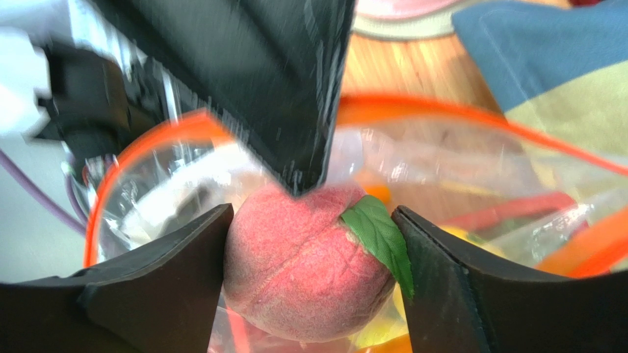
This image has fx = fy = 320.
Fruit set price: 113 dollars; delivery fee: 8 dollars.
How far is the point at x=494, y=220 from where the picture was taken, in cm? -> Relative to the camera, the point at x=494, y=220 sits at a depth of 24.1 cm.
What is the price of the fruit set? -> The fruit set costs 113 dollars.
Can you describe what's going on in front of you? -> My black gripper fingers are on either side of a pinkish, peach-like object with a green leaf, over a clear bag or container with an orange rim. More colourful things, including yellow and red ones, are visible through the clear material. Behind it are a wooden surface, a blue and beige item, and some dark equipment with a purple cable.
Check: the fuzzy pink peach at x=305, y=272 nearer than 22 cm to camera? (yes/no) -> yes
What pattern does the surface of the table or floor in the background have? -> Wood grain
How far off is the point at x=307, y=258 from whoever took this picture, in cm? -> The range from the camera to the point at x=307, y=258 is 10.7 cm.
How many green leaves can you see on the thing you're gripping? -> There is one green leaf.
